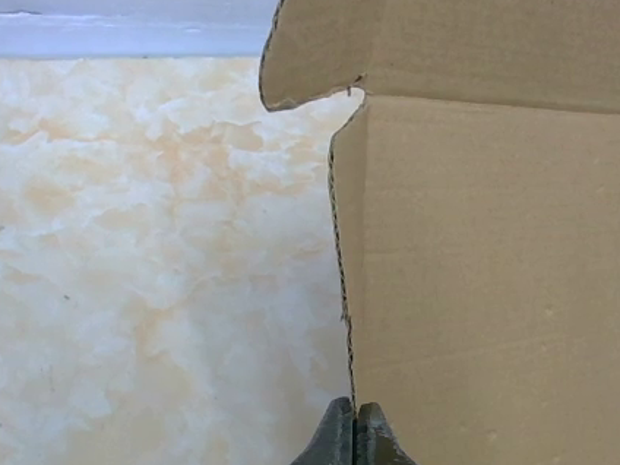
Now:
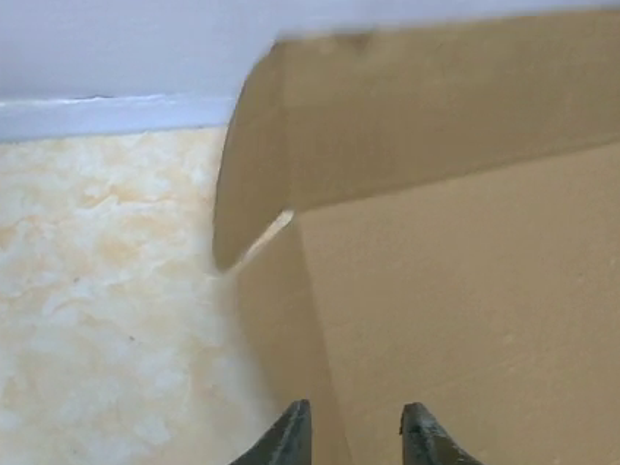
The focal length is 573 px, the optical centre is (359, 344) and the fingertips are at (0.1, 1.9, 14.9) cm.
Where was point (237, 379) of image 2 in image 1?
[187, 345]
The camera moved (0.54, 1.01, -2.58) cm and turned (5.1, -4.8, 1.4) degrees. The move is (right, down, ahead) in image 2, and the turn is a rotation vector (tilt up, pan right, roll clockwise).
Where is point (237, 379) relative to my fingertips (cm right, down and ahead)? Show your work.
In image 1: (187, 345)
Lens distortion: small
Corrected for the turn = (187, 345) rotated by (-5.1, 4.8, -1.4) degrees = (238, 399)
Parallax in y = 399 - 379 = 20 px
Pixels from centre = 399 - 344 = 55 px
Depth = (focal length · move down - pixels from centre · move ahead) / parallax = (573 · 1.01 - 55 · (-2.58)) / 20 = (578.73 - (-141.9)) / 20 = 720.63 / 20 = 36.0 cm
Right of the camera = (x - centre x) · depth / focal length = (237 - 359) · 36.0 / 573 = -7.7 cm
Down from the camera = (y - centre y) · depth / focal length = (379 - 344) · 36.0 / 573 = 2.2 cm
From the fingertips = (right, down, depth) - fingertips = (-7.7, 2.2, 36.0) - (0.1, 1.9, 14.9) = (-7.8, 0.3, 21.1) cm
Would closing now pinch that exact spot? no
